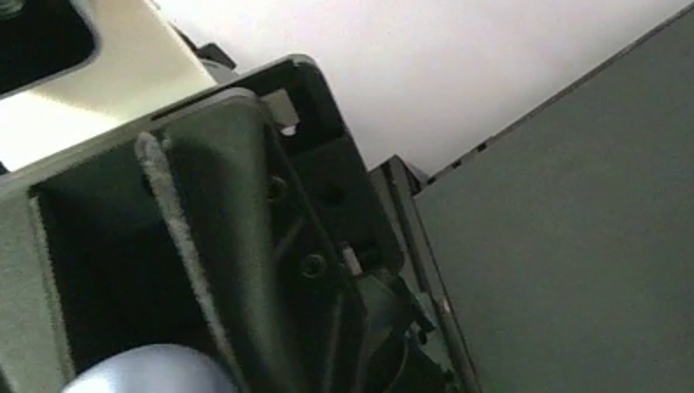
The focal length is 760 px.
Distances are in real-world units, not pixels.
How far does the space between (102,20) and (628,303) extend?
0.400 m

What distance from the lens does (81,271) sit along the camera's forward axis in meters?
0.164

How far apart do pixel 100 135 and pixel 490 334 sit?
0.408m

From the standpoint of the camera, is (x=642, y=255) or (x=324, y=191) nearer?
(x=324, y=191)

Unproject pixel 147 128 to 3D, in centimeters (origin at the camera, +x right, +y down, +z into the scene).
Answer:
(-4.1, -1.5, 17.1)

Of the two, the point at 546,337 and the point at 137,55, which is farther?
the point at 546,337

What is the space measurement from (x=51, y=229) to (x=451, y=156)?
2.071 feet

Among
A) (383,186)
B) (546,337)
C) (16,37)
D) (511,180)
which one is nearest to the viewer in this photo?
(16,37)

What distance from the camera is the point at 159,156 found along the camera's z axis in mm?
157

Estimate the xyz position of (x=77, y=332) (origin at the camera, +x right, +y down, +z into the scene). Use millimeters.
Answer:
(-49, 25, 153)

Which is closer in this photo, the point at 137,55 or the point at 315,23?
the point at 137,55

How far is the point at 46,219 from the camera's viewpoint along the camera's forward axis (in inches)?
6.42

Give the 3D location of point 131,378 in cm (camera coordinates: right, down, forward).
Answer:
(-3.2, 2.8, 12.7)

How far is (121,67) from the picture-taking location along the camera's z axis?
0.584 feet

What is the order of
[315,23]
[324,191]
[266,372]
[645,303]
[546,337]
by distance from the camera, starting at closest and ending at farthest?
[266,372]
[324,191]
[645,303]
[546,337]
[315,23]

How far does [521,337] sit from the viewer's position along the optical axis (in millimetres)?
516

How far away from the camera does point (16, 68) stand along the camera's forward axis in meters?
0.165

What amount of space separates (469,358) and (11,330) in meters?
0.419

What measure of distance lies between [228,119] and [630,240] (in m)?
0.415

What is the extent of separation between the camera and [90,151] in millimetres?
170

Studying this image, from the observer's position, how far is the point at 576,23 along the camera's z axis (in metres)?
0.695

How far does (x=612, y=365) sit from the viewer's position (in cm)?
45.5

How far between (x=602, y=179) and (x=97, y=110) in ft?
1.520
